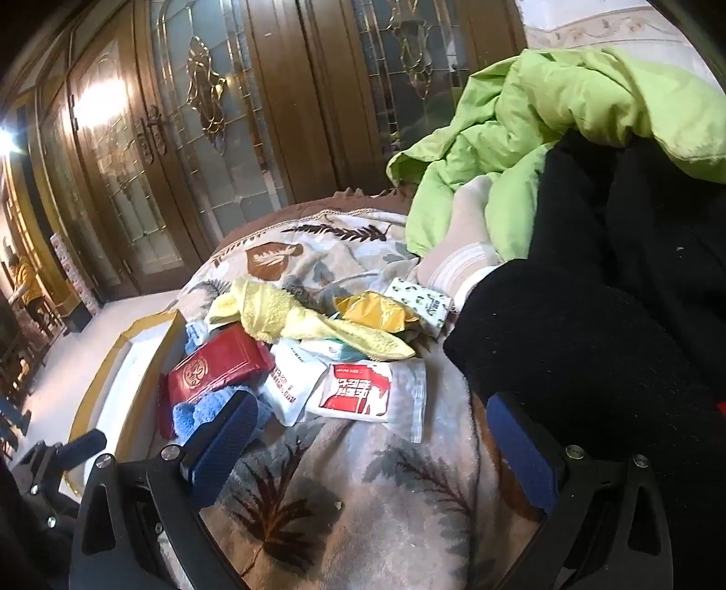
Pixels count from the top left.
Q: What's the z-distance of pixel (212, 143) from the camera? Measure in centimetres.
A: Pixel (212, 143) sits about 90.8 centimetres away.
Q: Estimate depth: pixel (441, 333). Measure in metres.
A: Somewhere near 0.299 metres.
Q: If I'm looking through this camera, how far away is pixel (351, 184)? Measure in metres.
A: 1.002 metres.
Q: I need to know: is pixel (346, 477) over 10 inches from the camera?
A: No.
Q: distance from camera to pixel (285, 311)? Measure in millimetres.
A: Its depth is about 259 millimetres.
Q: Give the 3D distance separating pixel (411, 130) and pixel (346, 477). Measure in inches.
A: It's about 40.6 inches.
